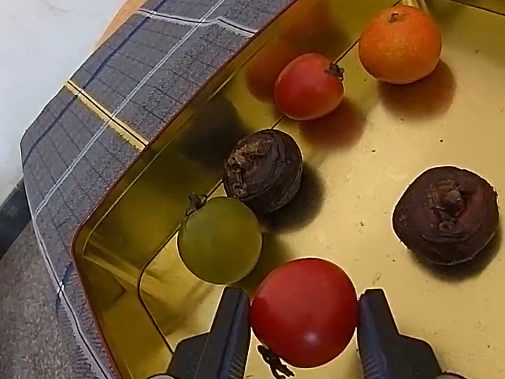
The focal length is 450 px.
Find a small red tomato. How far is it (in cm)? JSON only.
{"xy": [308, 86], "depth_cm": 20.7}
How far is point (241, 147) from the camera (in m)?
0.196
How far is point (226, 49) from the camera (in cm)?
30.8
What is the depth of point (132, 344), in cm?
16.5
